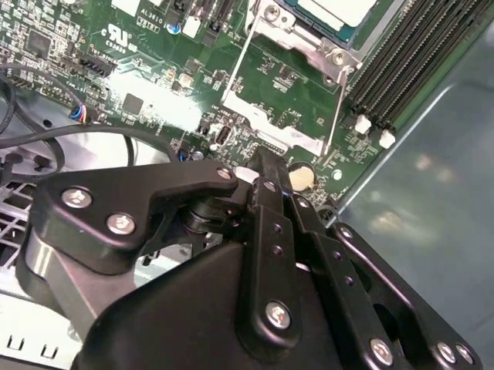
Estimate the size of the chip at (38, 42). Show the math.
Real size ≈ 1.2 cm
Opposite edges: (35, 54), (41, 34)
Apparent size = √((41 − 35)² + (54 − 34)²) = 21 px
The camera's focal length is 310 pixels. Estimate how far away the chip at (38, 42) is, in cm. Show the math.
Distance from the camera = focal length × real size / apparent size = 310 × 1.2 / 21 = 17.7 cm
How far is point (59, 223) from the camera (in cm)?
6.4
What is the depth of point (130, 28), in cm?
17.2
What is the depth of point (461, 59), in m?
0.19
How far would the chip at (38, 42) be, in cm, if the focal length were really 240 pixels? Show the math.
Distance from the camera = focal length × real size / apparent size = 240 × 1.2 / 21 = 13.7 cm
